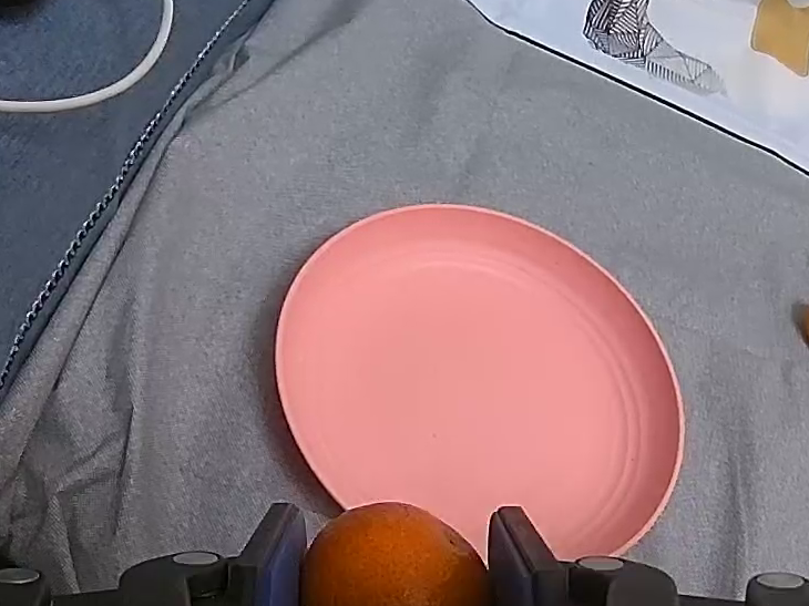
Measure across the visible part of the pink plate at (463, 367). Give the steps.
Real span ≈ 19.5 cm
Opposite edges: (282, 311), (681, 448)
Span in the image = sqrt((681 - 282)^2 + (448 - 311)^2) = 422 px
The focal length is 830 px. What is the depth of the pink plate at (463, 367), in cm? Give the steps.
Distance = focal length * real span / span in the image = 830 * 19.5 / 422 = 38.4 cm
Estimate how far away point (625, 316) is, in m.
0.411
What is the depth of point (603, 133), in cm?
52.5
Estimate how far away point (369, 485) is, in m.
0.340
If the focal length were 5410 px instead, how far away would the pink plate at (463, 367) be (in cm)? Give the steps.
Distance = focal length * real span / span in the image = 5410 * 19.5 / 422 = 250.0 cm
